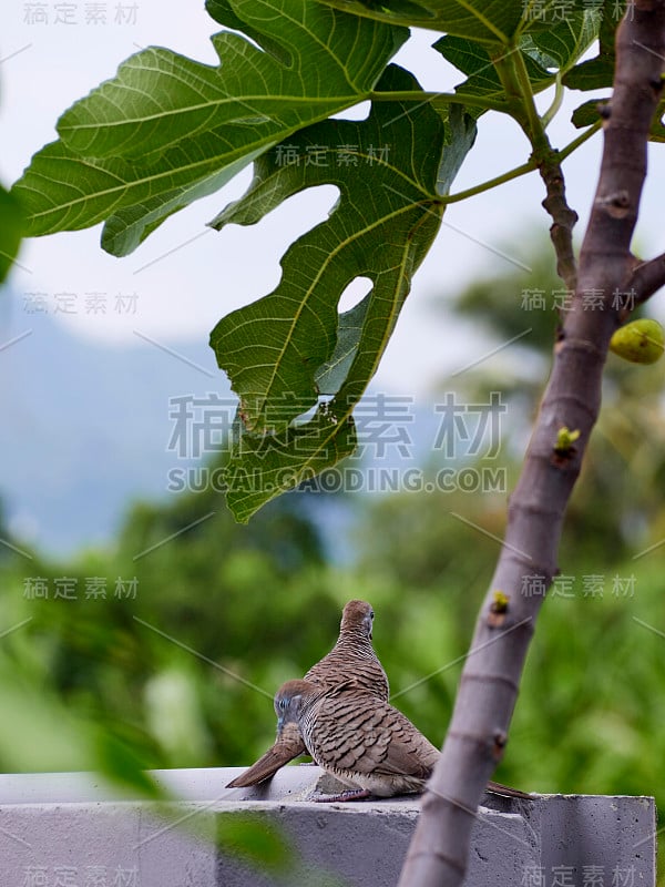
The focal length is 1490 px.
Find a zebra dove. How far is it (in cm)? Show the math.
Position in the image: (361, 740)
Opposite edges: (277, 695), (530, 797)
Span in the image = √((530 − 277)² + (797 − 695)²) = 273 px
Real span ≈ 19.5 cm
Distance from the camera = focal length × real span ÷ span in the image = 1490 × 19.5 ÷ 273 = 106.4 cm
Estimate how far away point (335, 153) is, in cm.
106.7
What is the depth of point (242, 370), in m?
1.135
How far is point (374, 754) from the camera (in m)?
1.056
